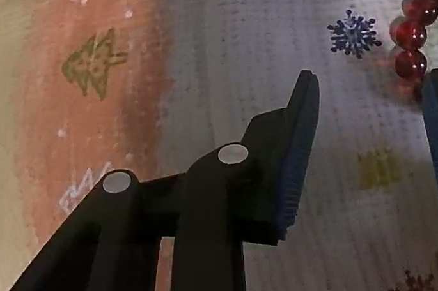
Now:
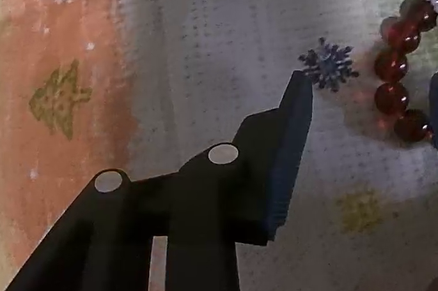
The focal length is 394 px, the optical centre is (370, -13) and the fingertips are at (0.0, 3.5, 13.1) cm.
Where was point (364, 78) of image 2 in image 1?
[386, 46]
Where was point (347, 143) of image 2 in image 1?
[369, 104]
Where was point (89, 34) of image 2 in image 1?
[128, 3]
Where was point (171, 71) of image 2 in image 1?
[208, 35]
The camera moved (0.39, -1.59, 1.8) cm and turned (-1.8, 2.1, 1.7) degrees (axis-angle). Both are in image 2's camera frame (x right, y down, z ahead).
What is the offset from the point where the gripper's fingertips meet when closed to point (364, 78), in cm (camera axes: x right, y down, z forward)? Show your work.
Same point in image 1: (386, 46)
Lens distortion: small
Without the rotation = (386, 46) rotated by (1.8, -2.1, -1.7) degrees = (373, 33)
Disparity in y = 33 − 78 = -45 px
Pixels from centre = 33 − (-13) = 46 px
Depth = (focal length × move down − pixels from centre × move ahead) / disparity = (394 × (-1.59) − 46 × 1.8) / (-45) = (-626.46 − 82.8) / (-45) = -709.26 / (-45) = 15.8 cm
Right of the camera = (x − centre x) × depth / focal length = (364 − 370) × 15.8 / 394 = -0.2 cm
Down from the camera = (y − centre y) × depth / focal length = (78 − (-13)) × 15.8 / 394 = 3.6 cm
Offset = (right, down, depth) − fingertips = (-0.2, 3.6, 15.8) − (0.0, 3.5, 13.1) = (-0.2, 0.1, 2.7) cm
Between the fingers? no
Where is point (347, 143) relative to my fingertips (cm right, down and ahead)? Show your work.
Same point in image 1: (369, 104)
Lens distortion: too large to triangulate
Estimated depth ≈ 14.2 cm
Right of the camera ≈ -0.9 cm
Down from the camera ≈ 6.0 cm
Offset = (right, down, depth) − fingertips = (-0.9, 6.0, 14.2) − (0.0, 3.5, 13.1) = (-0.9, 2.5, 1.1) cm
Between the fingers? no
